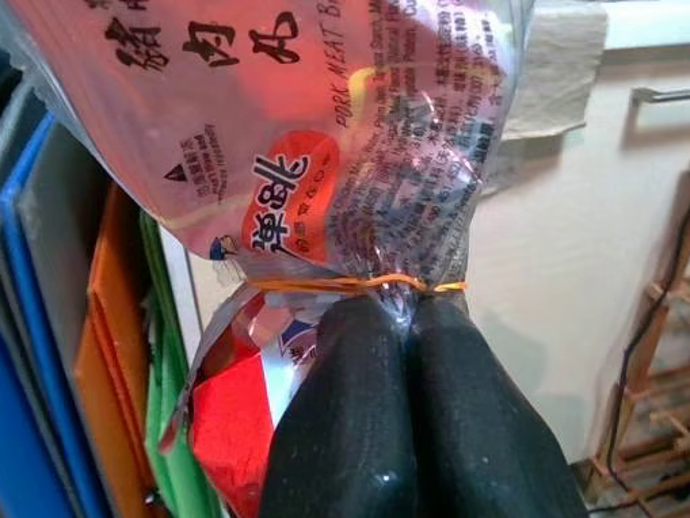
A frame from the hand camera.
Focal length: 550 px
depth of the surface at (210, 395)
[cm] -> About 11.7 cm.
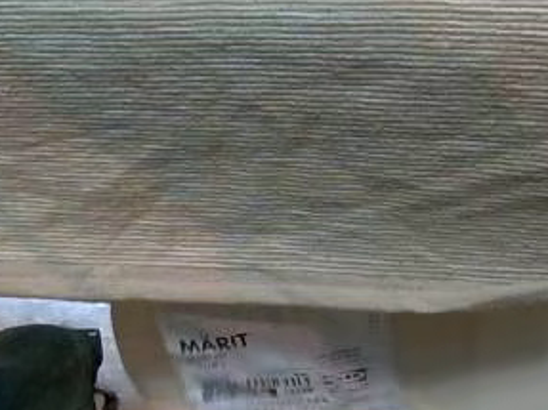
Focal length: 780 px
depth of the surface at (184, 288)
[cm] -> About 20.8 cm.
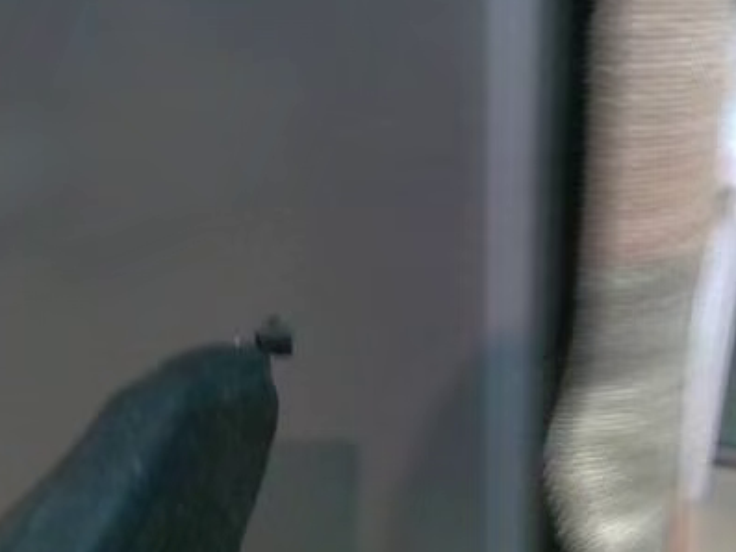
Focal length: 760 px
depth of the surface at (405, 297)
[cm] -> About 20.5 cm.
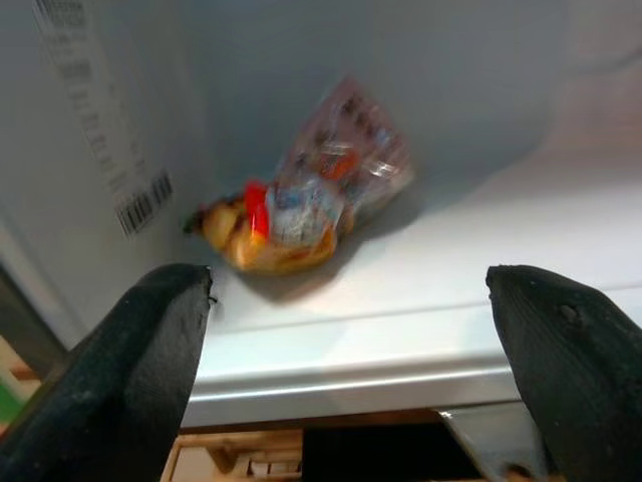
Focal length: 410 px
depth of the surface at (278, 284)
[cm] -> About 22.3 cm.
